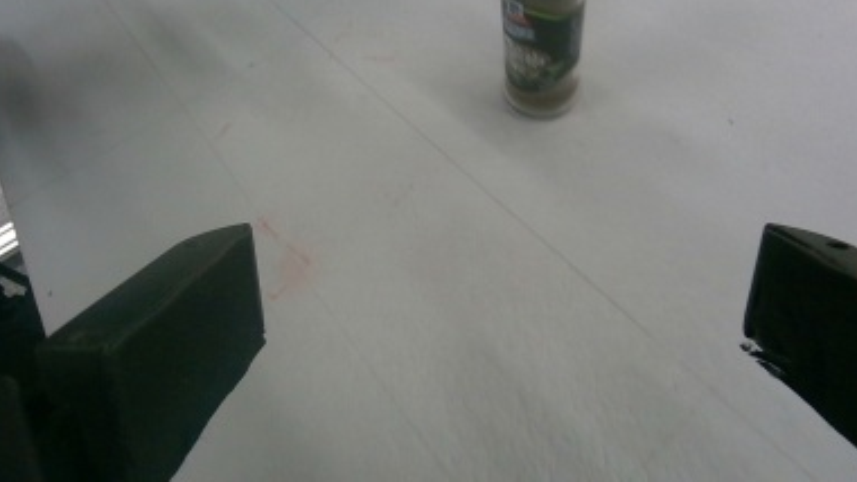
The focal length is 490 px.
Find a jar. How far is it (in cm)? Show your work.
Position in the image: (544, 30)
Edges: (501, 29), (582, 29)
Span in pixels = 582 − 501 = 81 px
Real span ≈ 3.6 cm
Depth = focal length × real span / span in pixels = 490 × 3.6 / 81 = 21.8 cm
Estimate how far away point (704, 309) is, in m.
0.196
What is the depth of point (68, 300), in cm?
23.4
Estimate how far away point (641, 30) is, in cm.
28.7
